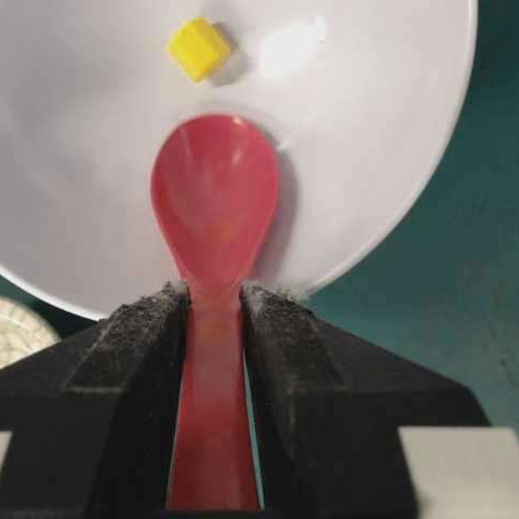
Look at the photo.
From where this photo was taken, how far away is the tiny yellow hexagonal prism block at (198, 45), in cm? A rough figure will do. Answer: 22 cm
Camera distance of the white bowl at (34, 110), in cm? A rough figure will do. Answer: 23 cm
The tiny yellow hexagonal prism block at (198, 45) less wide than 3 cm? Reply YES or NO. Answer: YES
